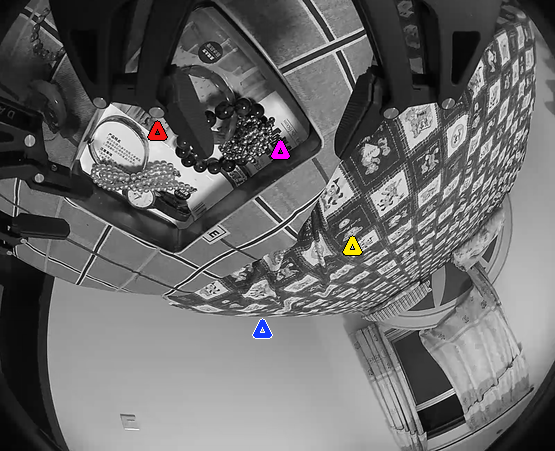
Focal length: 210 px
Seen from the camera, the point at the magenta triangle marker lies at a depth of 20 centimetres.
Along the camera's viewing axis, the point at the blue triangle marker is 167 centimetres out.
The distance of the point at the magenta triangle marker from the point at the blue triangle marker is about 183 centimetres.
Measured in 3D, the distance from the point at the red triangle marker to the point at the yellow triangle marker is 40 centimetres.
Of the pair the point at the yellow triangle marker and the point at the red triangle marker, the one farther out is the point at the yellow triangle marker.
